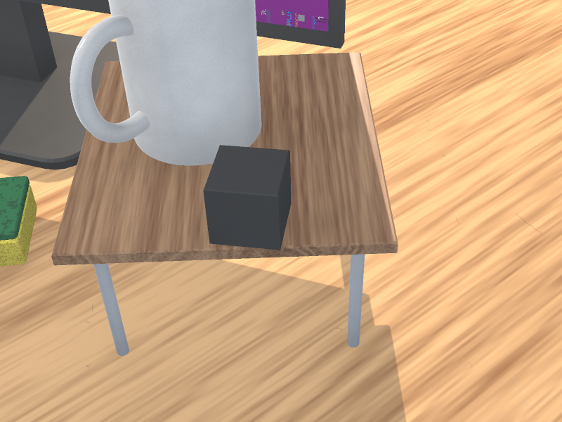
What's the distance to the mug at (x=176, y=77) from the camera position? In inches, please. Just the number.
14.9
What's the distance to the cube at (x=248, y=197) from the camera position? In inches, please. Just the number.
13.6
What's the distance to pixel (x=10, y=164) from the camera position? In inches, please. Just the number.
22.6
What's the distance to pixel (x=350, y=247) from the camera position? In inches, please. Just the number.
14.5
What's the distance to pixel (x=337, y=2) from the camera position? In inches, please. Just the number.
19.4
